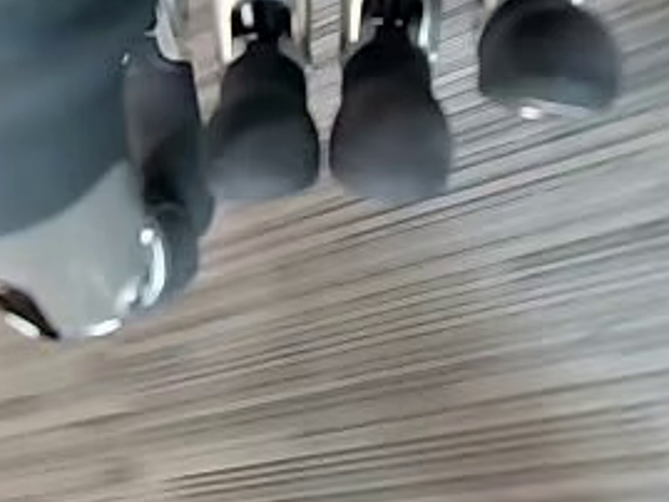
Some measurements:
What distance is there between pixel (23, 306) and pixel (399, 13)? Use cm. It's about 8 cm.
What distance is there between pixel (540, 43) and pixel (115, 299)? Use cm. It's about 7 cm.
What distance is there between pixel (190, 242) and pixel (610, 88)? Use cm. It's about 7 cm.
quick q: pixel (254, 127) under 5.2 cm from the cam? no
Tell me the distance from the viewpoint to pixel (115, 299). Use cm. The depth is 10 cm.
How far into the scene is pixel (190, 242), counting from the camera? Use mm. The camera is 112 mm from pixel (190, 242).
